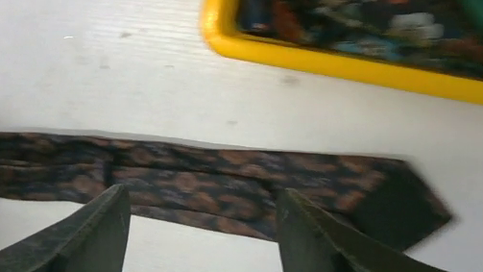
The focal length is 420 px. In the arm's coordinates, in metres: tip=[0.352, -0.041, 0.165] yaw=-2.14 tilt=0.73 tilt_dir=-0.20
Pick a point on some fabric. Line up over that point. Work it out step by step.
Fabric: pixel (203, 188)
Going straight down, the gripper lands at: (274, 126)
Offset right in the picture ≈ -0.052 m
Offset up in the picture ≈ -0.050 m
Picture right, in the arm's axes = (cos(yaw), sin(yaw)) = (cos(-2.14), sin(-2.14)) = (-0.539, -0.842)
Picture up, in the arm's axes = (-sin(yaw), cos(yaw)) = (0.842, -0.539)
Move = offset right × picture right + offset up × picture up = -0.052 × (-0.539, -0.842) + (-0.050) × (0.842, -0.539) = (-0.014, 0.071) m
Target = tip + move = (0.352, -0.041) + (-0.014, 0.071) = (0.338, 0.030) m
Distance to move = √((-0.014)² + 0.071²) = 0.072 m
Already lined up (within 0.02 m)? 0.072 ≥ 0.02, so no
